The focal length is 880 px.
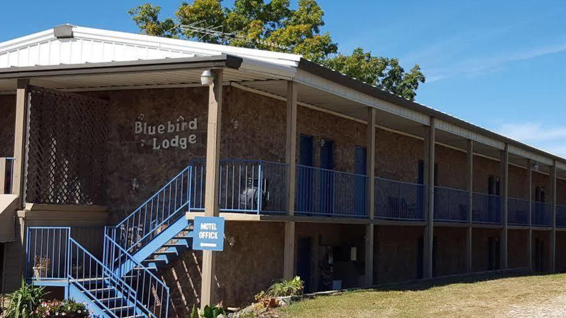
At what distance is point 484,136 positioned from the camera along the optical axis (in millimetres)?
28569

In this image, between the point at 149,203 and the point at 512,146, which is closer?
the point at 149,203

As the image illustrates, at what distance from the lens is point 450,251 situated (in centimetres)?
3218

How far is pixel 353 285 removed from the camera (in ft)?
78.2

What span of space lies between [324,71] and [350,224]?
23.3 feet

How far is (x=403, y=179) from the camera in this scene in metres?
28.3

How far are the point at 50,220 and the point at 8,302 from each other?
2216 millimetres

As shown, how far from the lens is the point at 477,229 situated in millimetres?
34133

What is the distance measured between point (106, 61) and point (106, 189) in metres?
3.12

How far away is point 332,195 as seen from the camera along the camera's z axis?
20.3 metres

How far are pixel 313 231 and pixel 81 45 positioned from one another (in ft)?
24.1

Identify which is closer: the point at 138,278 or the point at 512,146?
the point at 138,278

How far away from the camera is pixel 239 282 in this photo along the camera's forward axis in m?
18.6

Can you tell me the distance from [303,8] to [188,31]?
5.56 meters

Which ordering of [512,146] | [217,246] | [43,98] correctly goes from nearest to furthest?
[217,246]
[43,98]
[512,146]

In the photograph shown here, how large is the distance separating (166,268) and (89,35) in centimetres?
545

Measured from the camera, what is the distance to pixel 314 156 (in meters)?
22.7

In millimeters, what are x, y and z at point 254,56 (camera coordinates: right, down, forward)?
(-560, -2078, 17933)

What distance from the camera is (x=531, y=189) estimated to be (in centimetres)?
3766

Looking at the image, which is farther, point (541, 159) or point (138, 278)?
point (541, 159)

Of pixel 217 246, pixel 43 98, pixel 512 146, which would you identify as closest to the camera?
pixel 217 246

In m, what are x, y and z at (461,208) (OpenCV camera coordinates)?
(5.87, 1.61, 28.64)

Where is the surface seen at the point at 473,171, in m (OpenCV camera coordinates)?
(7.42, 0.51, 33.93)
